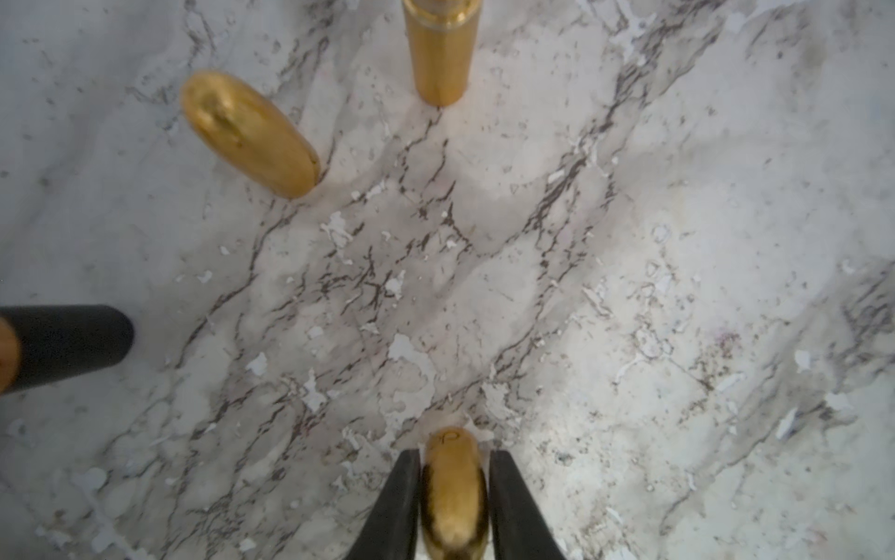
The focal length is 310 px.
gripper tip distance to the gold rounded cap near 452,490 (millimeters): 16
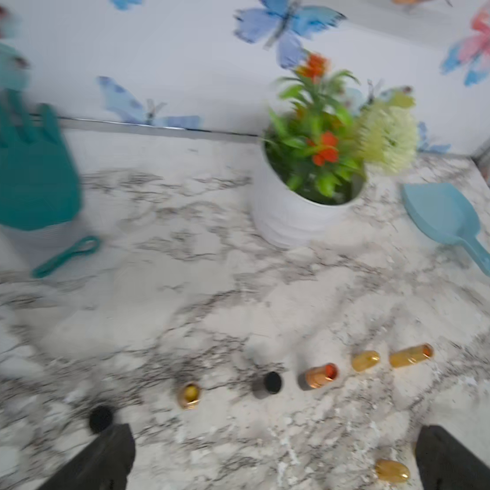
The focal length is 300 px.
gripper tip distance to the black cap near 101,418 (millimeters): 235
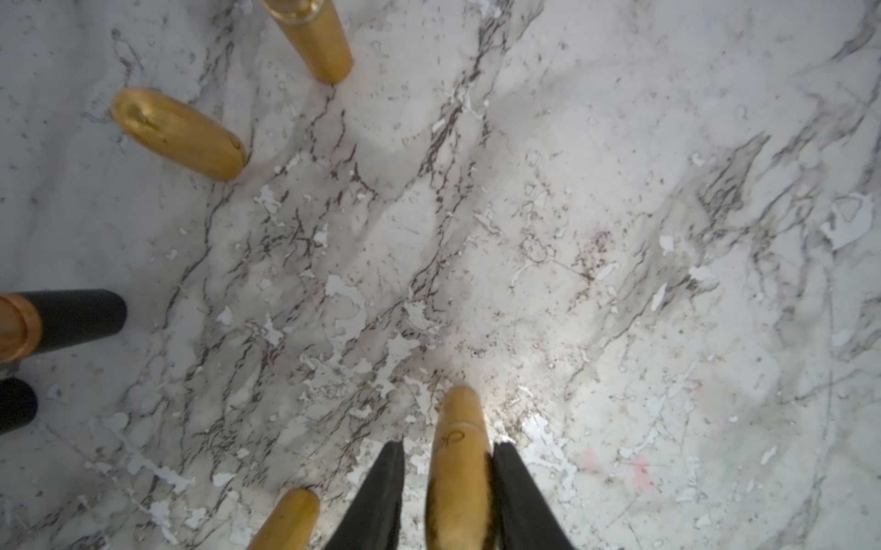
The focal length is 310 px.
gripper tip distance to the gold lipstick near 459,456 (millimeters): 12
